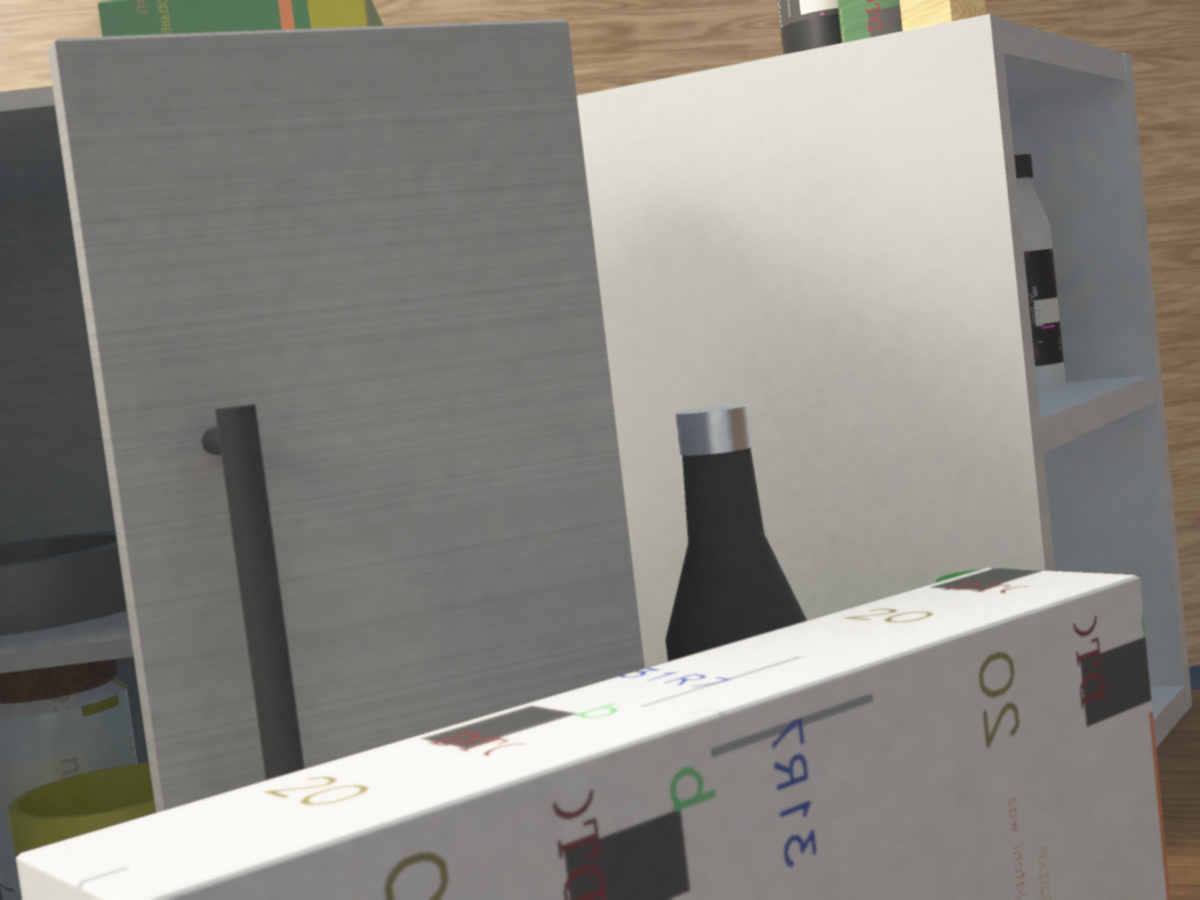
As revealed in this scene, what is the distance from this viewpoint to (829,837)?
1.280ft

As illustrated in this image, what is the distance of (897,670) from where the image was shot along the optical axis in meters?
0.406

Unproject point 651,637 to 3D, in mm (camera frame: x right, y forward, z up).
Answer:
(27, 904, -99)

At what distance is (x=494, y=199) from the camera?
531mm

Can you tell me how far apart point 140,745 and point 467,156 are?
41.9cm

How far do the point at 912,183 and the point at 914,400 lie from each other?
0.102 m

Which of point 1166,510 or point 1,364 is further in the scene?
point 1166,510

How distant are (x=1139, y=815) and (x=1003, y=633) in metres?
0.079

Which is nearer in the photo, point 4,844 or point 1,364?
point 4,844

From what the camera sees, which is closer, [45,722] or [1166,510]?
[45,722]

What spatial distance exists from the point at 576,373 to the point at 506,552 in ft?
0.201

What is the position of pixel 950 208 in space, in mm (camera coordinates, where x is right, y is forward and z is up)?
(162, 792, 112)

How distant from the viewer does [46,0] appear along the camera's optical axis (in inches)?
141.66

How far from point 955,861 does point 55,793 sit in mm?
387

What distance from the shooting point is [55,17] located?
11.824 ft

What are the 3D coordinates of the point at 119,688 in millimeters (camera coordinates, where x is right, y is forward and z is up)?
(-207, 738, -103)

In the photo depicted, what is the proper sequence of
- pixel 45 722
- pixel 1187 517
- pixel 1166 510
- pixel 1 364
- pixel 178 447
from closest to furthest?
pixel 178 447 < pixel 45 722 < pixel 1 364 < pixel 1166 510 < pixel 1187 517

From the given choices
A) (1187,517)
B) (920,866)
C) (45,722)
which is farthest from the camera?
(1187,517)

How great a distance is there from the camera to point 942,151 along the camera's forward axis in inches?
31.11

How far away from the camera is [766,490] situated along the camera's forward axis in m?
0.858

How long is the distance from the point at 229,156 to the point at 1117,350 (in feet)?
2.160

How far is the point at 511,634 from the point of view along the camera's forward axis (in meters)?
0.536

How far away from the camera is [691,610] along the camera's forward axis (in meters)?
0.691
